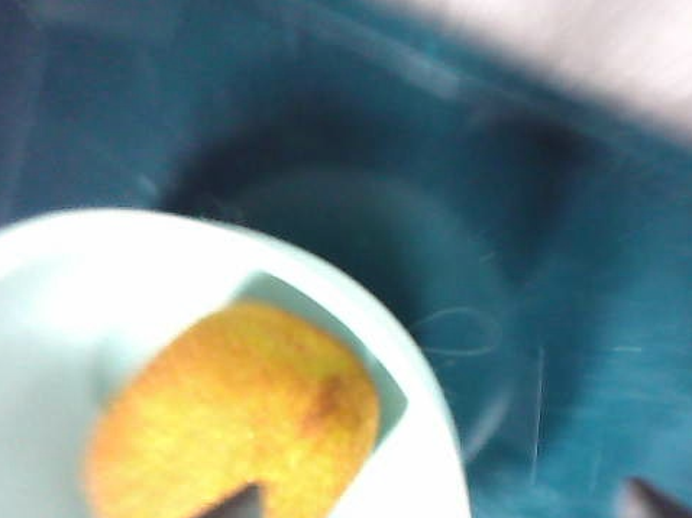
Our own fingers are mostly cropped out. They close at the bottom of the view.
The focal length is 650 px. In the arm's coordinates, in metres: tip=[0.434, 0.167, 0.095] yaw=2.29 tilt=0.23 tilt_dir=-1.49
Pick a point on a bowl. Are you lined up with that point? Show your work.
Bowl: pixel (80, 294)
Spot straight below the gripper: (486, 405)
Error right in the picture ~ -0.084 m
Error up in the picture ~ 0.033 m
Picture right, in the arm's axes = (cos(yaw), sin(yaw)) = (cos(2.29), sin(2.29)) = (-0.659, 0.752)
Picture up, in the arm's axes = (-sin(yaw), cos(yaw)) = (-0.752, -0.659)
Move = error right * picture right + error up * picture up = -0.084 * (-0.659, 0.752) + 0.033 * (-0.752, -0.659) = (0.031, -0.085) m
New position = tip + move = (0.434, 0.167) + (0.031, -0.085) = (0.465, 0.082) m
Distance to move = sqrt(0.031**2 + (-0.085)**2) = 0.090 m
Lined up (within 0.02 m)? 0.090 >= 0.02, so no
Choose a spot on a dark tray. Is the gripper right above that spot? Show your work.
Dark tray: pixel (624, 308)
Spot straight below the gripper: (486, 405)
Error right in the picture ~ 0.034 m
Error up in the picture ~ 0.028 m
Picture right, in the arm's axes = (cos(yaw), sin(yaw)) = (cos(2.29), sin(2.29)) = (-0.659, 0.752)
Picture up, in the arm's axes = (-sin(yaw), cos(yaw)) = (-0.752, -0.659)
Move = error right * picture right + error up * picture up = 0.034 * (-0.659, 0.752) + 0.028 * (-0.752, -0.659) = (-0.043, 0.007) m
New position = tip + move = (0.434, 0.167) + (-0.043, 0.007) = (0.391, 0.174) m
Distance to move = sqrt((-0.043)**2 + 0.007**2) = 0.044 m
Lined up (within 0.02 m)? 0.044 >= 0.02, so no
